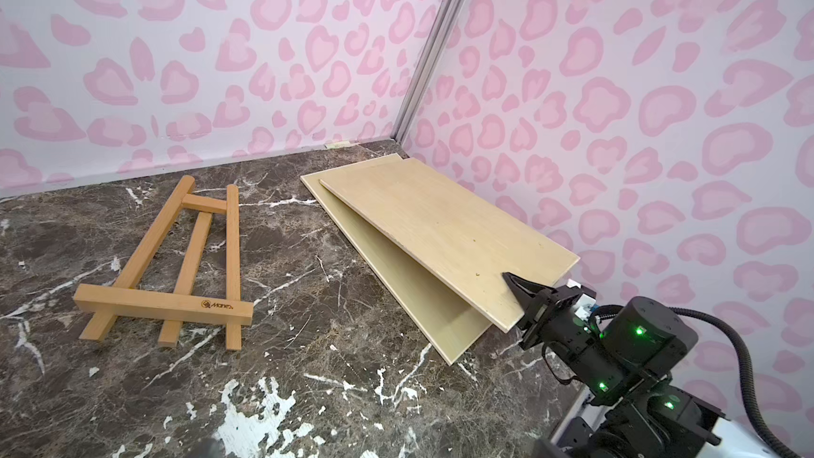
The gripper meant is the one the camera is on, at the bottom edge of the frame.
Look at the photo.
The separation between the fingertips and the small brown easel located at x=120, y=300 measures 407 mm.
